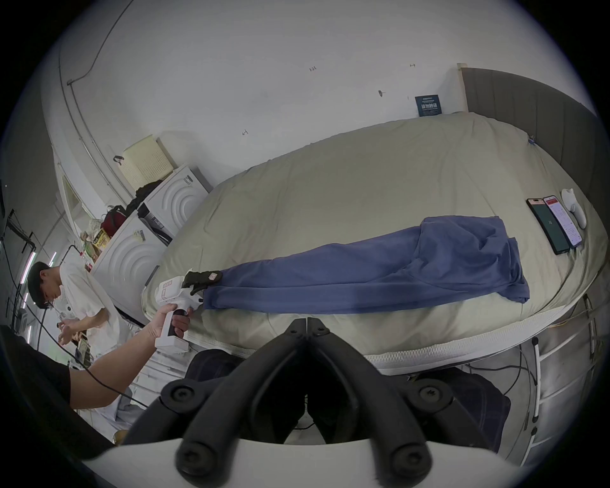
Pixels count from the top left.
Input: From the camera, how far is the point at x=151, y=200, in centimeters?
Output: Around 95.3 cm.
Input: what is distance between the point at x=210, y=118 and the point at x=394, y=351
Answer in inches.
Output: The distance is about 65.5 in.
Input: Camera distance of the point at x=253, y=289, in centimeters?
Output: The point at x=253, y=289 sits about 36.0 cm away.
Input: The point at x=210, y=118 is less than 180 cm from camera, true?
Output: yes
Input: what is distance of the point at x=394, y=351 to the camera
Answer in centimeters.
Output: 22.0 cm, roughly.
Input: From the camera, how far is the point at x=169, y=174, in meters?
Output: 1.291 m from the camera.
